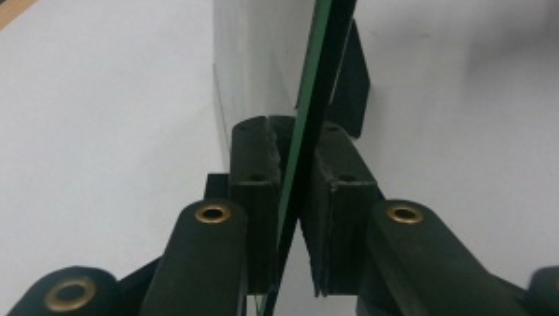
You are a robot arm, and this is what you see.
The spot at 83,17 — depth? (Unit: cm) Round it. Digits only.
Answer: 37
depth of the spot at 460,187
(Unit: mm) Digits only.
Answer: 204
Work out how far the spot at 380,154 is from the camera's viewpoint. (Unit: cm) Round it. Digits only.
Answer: 22
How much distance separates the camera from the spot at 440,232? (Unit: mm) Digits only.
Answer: 74
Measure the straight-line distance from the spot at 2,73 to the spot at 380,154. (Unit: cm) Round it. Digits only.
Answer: 31
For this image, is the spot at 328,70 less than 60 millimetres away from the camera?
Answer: no
